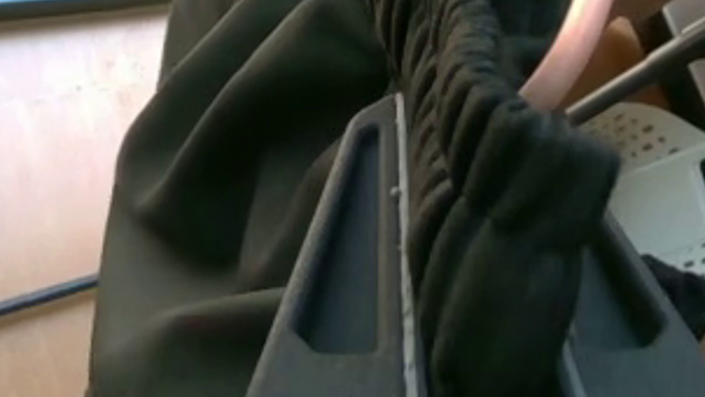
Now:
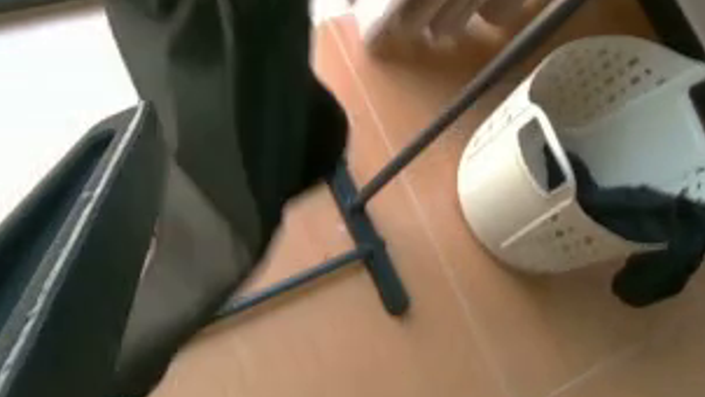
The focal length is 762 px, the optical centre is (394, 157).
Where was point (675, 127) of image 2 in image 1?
[683, 199]
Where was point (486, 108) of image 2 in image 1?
hidden
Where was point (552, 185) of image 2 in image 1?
hidden
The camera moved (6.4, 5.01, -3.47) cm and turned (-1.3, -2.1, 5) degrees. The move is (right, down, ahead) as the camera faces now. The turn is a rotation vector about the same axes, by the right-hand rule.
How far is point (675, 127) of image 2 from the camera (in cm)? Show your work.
In image 1: (683, 199)
Lens distortion: small
Without the rotation = (683, 199) rotated by (1.3, 2.1, -5) degrees = (717, 155)
Disparity in x = 717 − 675 = 42 px
Pixels from centre = 717 − 394 = 323 px
Depth = (focal length × move right − pixels from centre × move ahead) / disparity = (762 × 6.4 − 323 × (-3.47)) / 42 = (4876.8 − (-1120.81)) / 42 = 5997.61 / 42 = 142.8 cm
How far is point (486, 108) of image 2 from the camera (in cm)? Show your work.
In image 1: hidden, so can't triangulate
Depth by eye ≈ 158.5 cm
